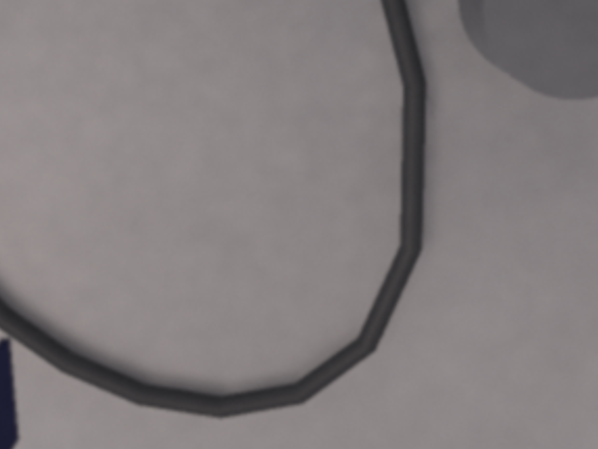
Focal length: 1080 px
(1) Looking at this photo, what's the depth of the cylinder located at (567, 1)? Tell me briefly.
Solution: It's roughly 19.4 cm from the lens.
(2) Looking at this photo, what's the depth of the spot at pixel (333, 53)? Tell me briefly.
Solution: It's roughly 23.0 cm from the lens.
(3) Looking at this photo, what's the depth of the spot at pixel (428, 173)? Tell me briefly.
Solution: It's roughly 23.7 cm from the lens.
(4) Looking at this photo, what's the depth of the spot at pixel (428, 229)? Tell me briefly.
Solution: It's roughly 24.0 cm from the lens.
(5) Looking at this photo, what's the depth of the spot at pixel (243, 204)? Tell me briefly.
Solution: It's roughly 23.9 cm from the lens.
